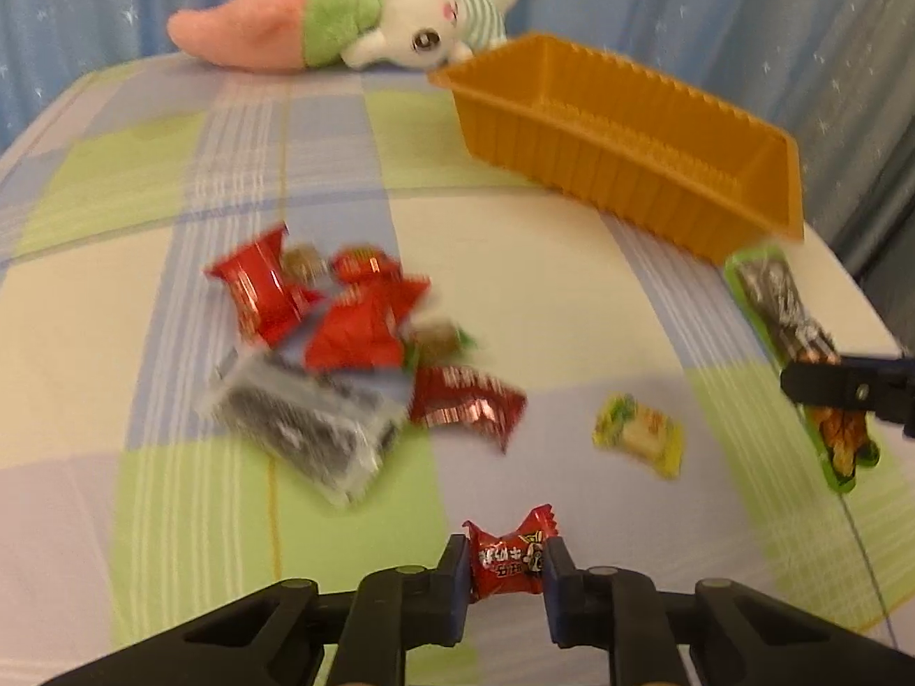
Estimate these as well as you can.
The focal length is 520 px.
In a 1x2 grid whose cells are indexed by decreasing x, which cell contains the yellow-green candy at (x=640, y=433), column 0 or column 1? Column 0
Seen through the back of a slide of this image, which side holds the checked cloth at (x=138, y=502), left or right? Right
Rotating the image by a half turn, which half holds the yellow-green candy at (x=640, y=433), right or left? Left
